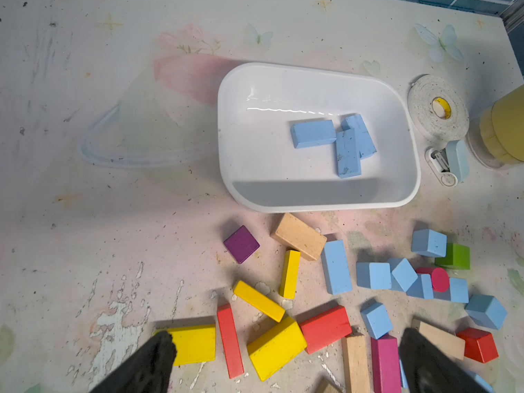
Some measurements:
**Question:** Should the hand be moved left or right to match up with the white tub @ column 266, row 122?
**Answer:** left

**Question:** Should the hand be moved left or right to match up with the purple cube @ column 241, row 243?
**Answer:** left

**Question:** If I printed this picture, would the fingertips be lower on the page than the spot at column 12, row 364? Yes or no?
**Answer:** No.

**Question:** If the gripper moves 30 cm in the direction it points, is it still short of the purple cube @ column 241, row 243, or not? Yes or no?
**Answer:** No.

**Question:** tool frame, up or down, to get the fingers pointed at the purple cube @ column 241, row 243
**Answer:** down

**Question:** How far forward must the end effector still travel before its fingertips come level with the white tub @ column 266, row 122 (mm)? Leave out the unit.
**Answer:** 273

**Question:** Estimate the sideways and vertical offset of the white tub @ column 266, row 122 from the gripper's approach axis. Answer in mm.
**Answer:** left: 27, up: 32

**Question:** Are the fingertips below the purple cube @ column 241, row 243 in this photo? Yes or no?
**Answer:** Yes.

